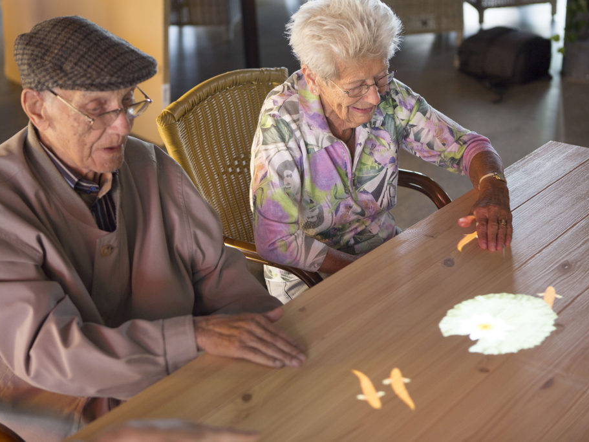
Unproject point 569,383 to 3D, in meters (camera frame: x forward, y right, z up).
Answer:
(1.24, 0.50, -0.29)

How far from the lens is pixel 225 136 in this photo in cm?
224

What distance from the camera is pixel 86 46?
1.39 metres

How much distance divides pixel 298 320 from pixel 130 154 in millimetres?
591

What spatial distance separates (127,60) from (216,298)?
2.05 ft

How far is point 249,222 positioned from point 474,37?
11.4ft

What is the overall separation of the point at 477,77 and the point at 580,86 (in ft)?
2.39

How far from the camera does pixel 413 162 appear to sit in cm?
415

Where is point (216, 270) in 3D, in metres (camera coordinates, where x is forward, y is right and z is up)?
(1.73, -0.20, -0.12)

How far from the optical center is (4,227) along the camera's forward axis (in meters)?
1.37

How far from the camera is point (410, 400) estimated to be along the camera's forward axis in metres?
1.22

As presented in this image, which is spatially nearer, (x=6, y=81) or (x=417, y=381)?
(x=417, y=381)

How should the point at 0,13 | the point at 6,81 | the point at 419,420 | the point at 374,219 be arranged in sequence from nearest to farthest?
the point at 419,420
the point at 374,219
the point at 6,81
the point at 0,13

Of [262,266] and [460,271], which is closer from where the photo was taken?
[460,271]

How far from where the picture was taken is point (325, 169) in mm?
1981

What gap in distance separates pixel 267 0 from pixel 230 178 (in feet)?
19.1

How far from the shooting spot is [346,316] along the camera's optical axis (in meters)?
1.46

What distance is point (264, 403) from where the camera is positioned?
48.3 inches

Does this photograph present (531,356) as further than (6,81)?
No

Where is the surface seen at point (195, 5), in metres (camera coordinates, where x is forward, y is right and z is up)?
(5.66, -0.81, 1.77)

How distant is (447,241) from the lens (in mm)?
1743

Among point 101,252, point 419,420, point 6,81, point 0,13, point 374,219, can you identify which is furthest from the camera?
point 0,13

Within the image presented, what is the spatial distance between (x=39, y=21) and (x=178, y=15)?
1182 millimetres
